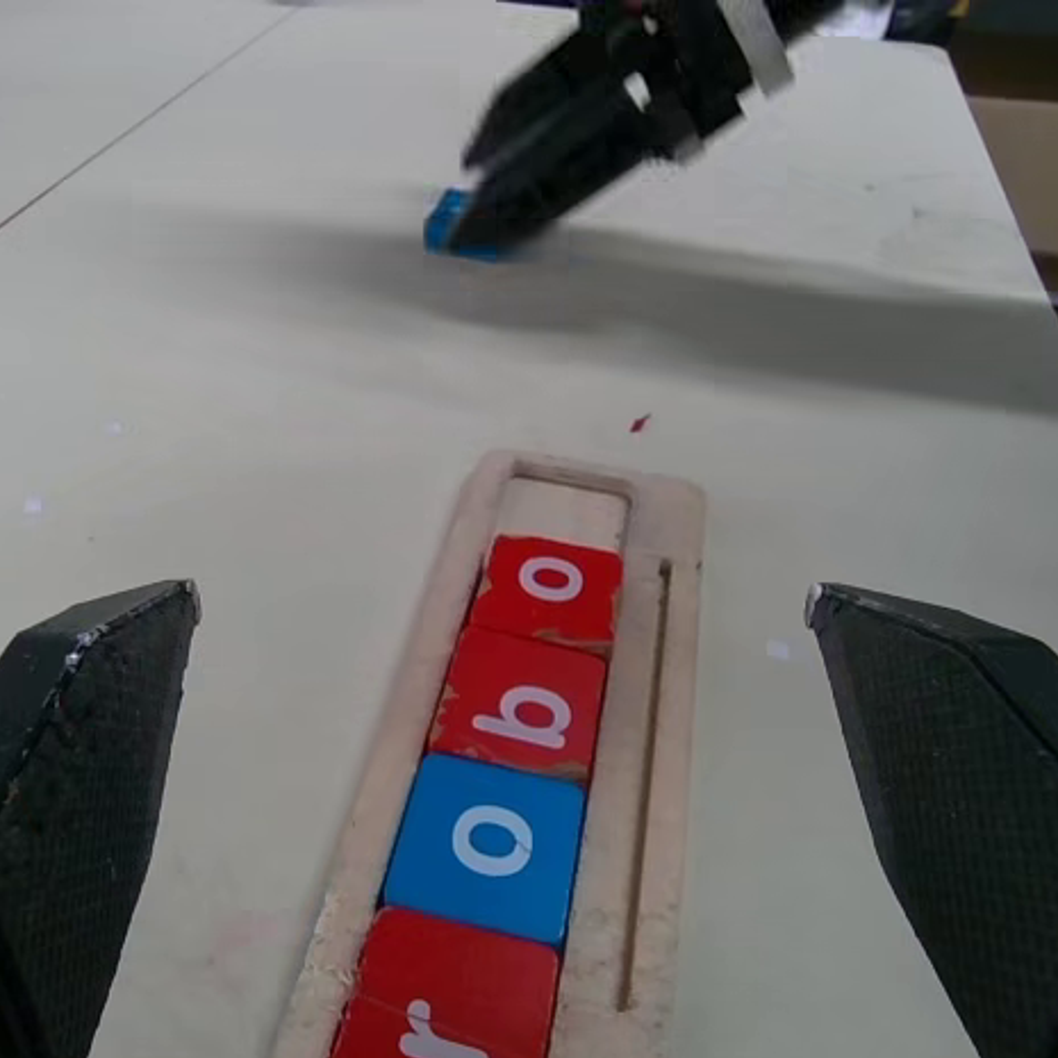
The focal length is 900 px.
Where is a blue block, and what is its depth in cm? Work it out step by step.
Position in the image: (485, 852)
Edge pixels: (401, 824), (574, 867)
Size in pixels = √((574 − 401)² + (867 − 824)²) = 178 px
Physical size ≈ 3.1 cm
Depth = focal length × physical size ÷ size in pixels = 900 × 3.1 ÷ 178 = 15.7 cm
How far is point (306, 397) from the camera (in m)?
0.268
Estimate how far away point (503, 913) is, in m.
0.150
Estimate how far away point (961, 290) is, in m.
0.335
